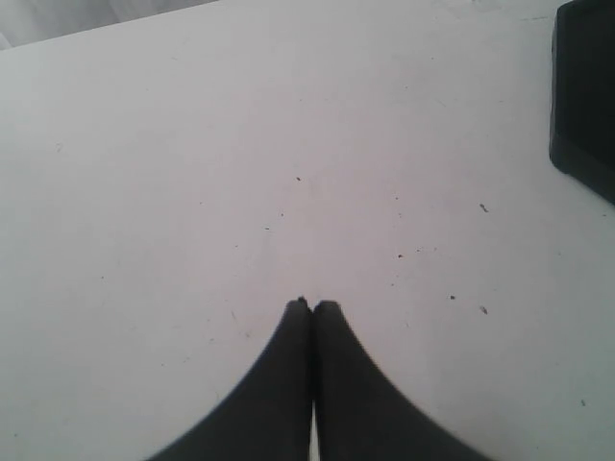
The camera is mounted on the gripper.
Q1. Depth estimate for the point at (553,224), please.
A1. Approx. 304 mm

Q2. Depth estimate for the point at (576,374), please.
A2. Approx. 232 mm

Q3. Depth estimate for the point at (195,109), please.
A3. Approx. 488 mm

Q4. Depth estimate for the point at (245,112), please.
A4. Approx. 469 mm

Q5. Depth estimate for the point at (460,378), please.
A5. Approx. 239 mm

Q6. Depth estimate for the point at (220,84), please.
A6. Approx. 518 mm

